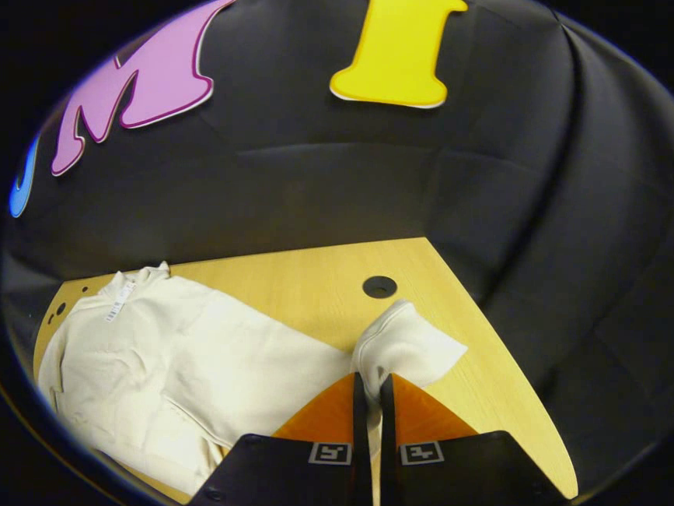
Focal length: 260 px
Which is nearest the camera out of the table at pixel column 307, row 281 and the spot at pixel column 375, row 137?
The spot at pixel column 375, row 137.
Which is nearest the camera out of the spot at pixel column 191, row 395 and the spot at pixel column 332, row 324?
The spot at pixel column 191, row 395.
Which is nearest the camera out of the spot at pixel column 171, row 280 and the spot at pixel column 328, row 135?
The spot at pixel column 328, row 135.
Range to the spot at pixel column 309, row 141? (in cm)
~32.8 cm.
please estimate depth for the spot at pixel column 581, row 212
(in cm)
~29.9 cm.
